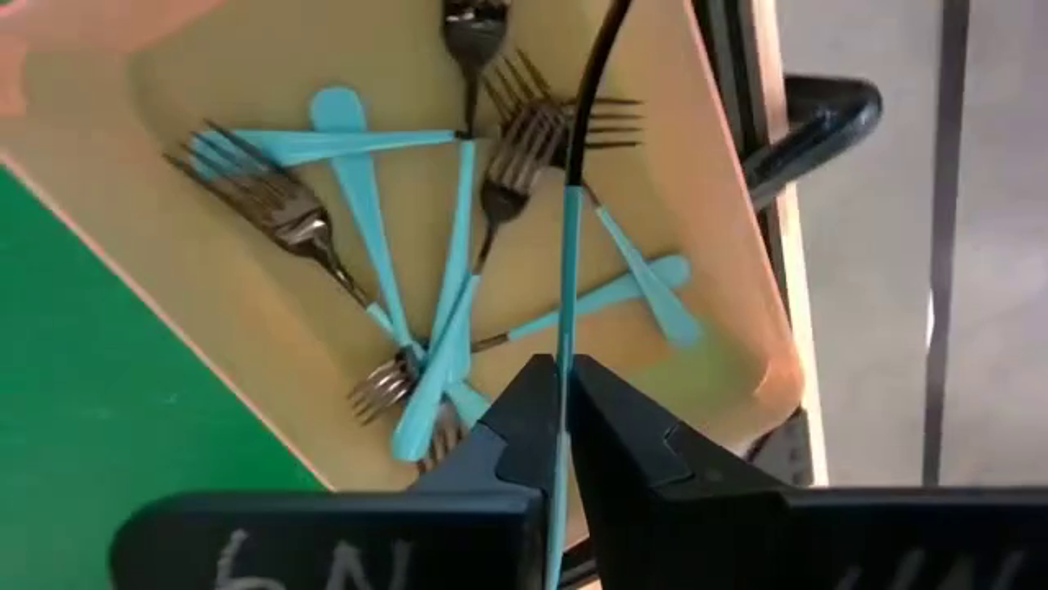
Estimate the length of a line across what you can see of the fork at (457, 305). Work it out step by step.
True span ≈ 17.4 cm
Endpoints: (395, 451), (545, 103)
Span in pixels = √((545 - 395)² + (451 - 103)²) = 379 px
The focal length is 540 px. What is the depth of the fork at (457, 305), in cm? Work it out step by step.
Distance from the camera = focal length · true span / span in pixels = 540 · 17.4 / 379 = 24.8 cm
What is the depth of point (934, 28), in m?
1.224
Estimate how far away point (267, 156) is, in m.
0.205
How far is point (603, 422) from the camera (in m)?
0.079
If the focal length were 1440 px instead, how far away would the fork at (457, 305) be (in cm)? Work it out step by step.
Distance from the camera = focal length · true span / span in pixels = 1440 · 17.4 / 379 = 66.1 cm
